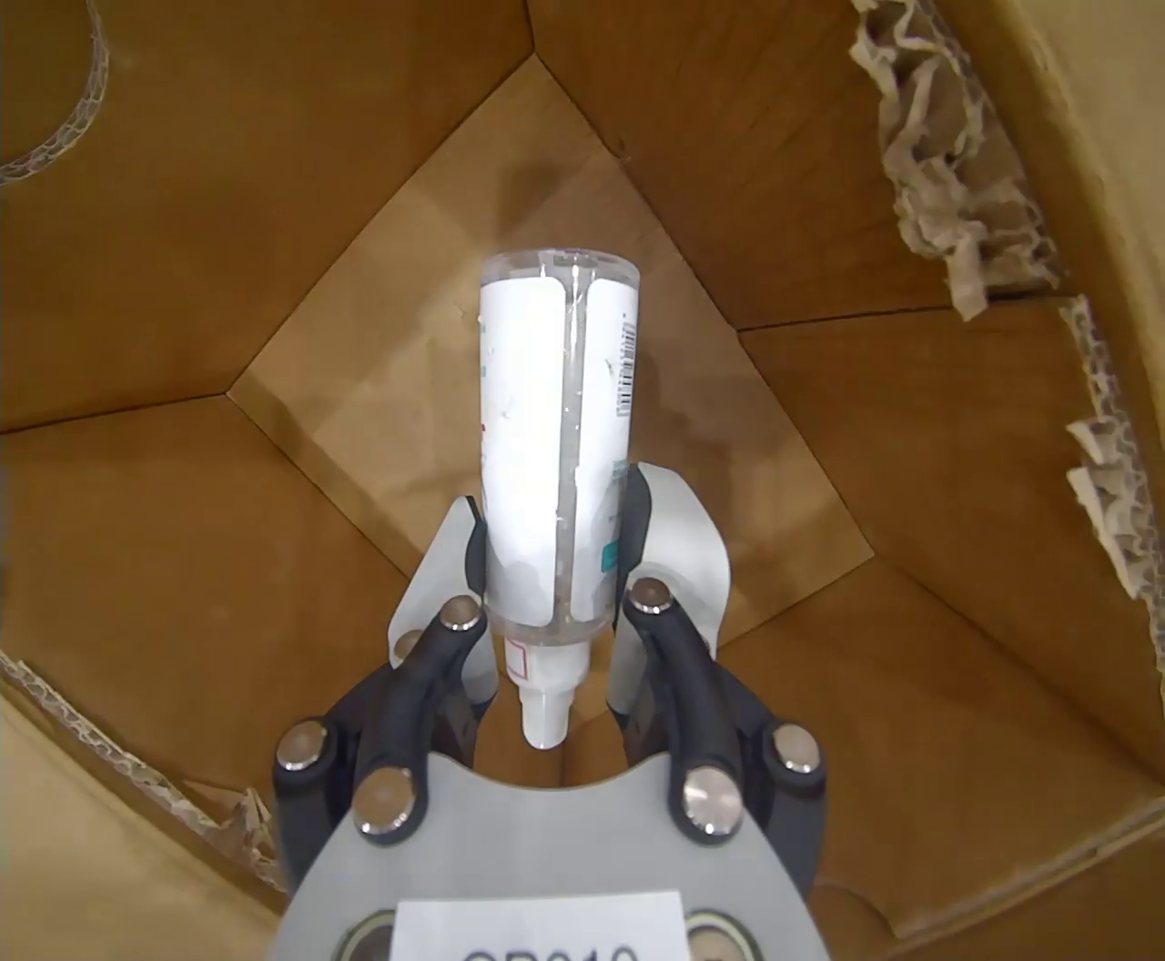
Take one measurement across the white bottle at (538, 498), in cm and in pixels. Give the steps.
Real size ≈ 3.4 cm
Edge pixels: (483, 496), (620, 502)
Size in pixels = sqrt((620 - 483)^2 + (502 - 496)^2) = 137 px
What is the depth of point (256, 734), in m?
0.143
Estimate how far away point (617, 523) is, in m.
0.114
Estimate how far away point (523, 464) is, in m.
0.101
